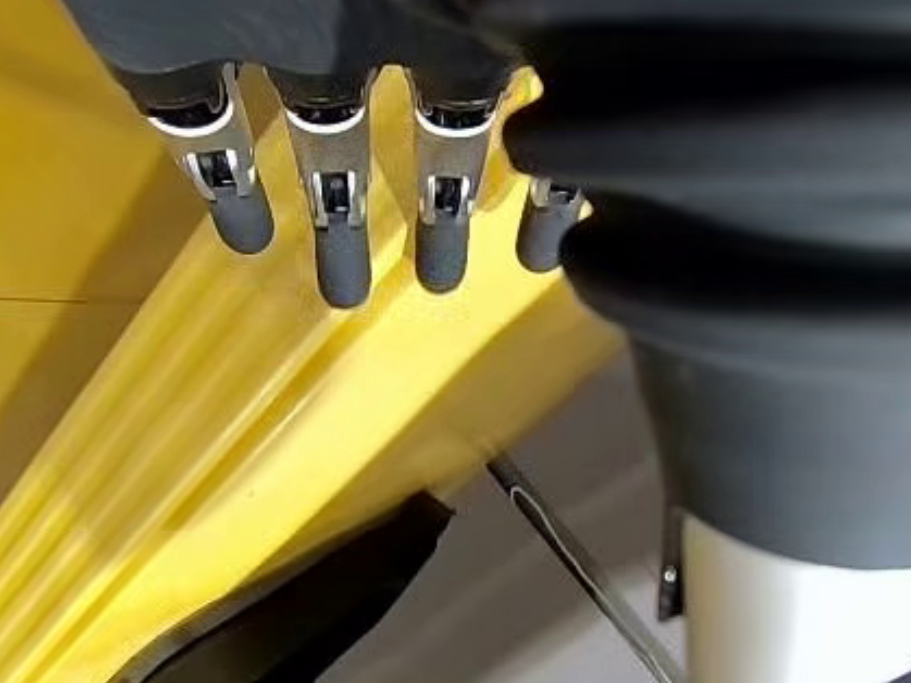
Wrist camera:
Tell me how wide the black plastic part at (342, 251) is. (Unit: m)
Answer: around 0.012 m
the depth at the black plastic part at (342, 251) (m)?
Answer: around 0.143 m
